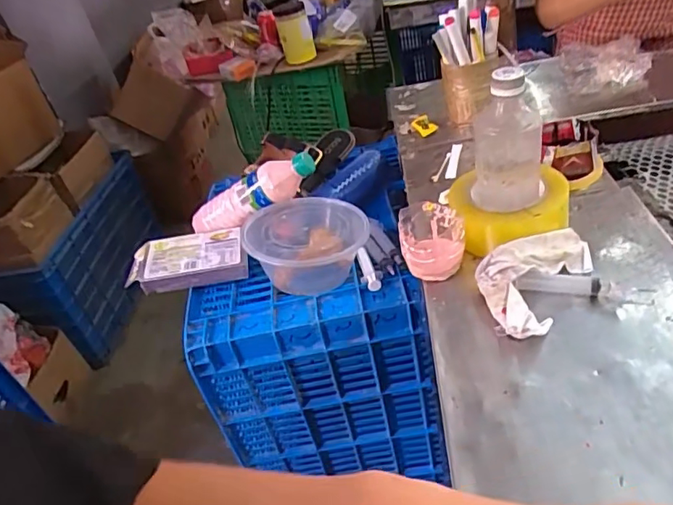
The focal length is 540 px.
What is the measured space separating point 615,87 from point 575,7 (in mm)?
130

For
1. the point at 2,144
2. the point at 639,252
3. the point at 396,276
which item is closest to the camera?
the point at 639,252

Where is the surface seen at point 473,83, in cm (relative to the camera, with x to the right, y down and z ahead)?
(19.8, -24.4, 76.9)

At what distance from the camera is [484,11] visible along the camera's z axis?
0.698 m

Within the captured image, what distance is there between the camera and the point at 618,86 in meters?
0.778

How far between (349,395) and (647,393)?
45.8 centimetres

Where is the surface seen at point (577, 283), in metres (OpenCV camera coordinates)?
(0.225, 0.029, 0.494)

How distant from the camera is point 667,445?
365mm

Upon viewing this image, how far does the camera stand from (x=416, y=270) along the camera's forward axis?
21.44 inches

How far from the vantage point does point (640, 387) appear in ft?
1.316

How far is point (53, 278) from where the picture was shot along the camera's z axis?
1521mm

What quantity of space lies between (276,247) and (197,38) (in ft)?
3.694

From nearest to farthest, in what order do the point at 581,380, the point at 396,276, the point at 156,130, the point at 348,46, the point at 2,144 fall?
1. the point at 581,380
2. the point at 396,276
3. the point at 348,46
4. the point at 2,144
5. the point at 156,130

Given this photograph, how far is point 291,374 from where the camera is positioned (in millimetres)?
753

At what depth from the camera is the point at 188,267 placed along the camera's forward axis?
786 mm

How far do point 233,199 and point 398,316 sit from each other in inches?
12.32

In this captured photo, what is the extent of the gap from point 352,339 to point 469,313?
0.246m

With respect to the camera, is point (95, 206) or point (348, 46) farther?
point (95, 206)

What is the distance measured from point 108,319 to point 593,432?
1.665m

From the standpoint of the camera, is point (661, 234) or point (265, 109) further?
point (265, 109)

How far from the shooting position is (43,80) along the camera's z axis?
2279 mm

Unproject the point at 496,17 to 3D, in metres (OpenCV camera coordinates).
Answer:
(0.220, -0.322, 0.729)

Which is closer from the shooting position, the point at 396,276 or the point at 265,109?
the point at 396,276
